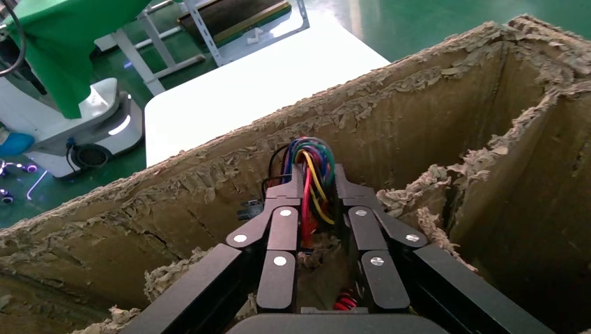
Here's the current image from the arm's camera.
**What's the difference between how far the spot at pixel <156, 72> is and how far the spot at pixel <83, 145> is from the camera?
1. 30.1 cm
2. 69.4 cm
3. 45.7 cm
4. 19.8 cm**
2. 69.4 cm

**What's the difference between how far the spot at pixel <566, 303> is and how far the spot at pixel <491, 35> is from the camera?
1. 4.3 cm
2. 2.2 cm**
1. 4.3 cm

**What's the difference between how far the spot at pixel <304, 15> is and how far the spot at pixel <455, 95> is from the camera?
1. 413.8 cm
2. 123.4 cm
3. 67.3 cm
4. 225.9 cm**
2. 123.4 cm

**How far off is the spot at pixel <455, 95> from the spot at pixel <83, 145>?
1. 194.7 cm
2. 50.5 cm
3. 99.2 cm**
1. 194.7 cm

